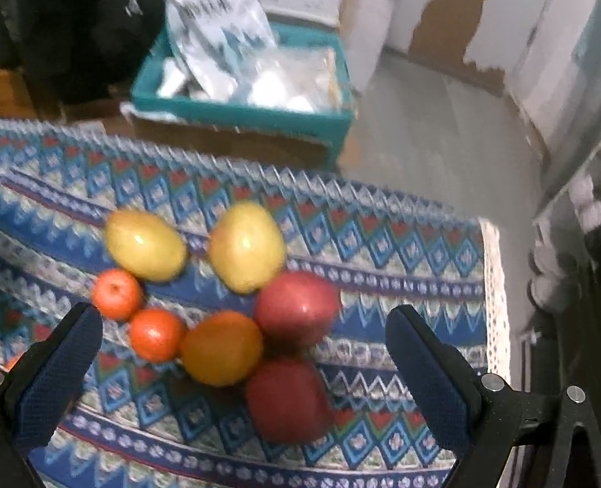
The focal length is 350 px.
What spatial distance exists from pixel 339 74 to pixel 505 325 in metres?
0.459

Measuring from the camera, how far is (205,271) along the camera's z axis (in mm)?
330

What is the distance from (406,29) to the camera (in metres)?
1.305

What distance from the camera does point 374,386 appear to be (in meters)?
0.301

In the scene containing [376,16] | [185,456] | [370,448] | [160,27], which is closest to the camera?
[185,456]

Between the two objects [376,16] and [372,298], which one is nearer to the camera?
[372,298]

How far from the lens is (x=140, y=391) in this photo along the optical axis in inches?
10.14

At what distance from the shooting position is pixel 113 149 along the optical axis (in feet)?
1.147

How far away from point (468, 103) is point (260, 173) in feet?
4.497

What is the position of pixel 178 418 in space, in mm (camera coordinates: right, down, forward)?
(-96, 150, 253)

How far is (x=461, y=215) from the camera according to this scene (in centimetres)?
39.2

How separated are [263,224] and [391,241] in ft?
0.516

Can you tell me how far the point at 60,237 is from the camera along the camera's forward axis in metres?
0.297

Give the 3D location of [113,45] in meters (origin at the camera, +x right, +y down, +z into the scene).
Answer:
(-0.361, -0.394, 0.534)

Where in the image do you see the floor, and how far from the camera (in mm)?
(427, 117), 1194 mm

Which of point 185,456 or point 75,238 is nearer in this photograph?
point 185,456

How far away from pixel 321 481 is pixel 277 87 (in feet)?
1.721

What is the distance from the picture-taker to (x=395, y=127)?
43.99 inches
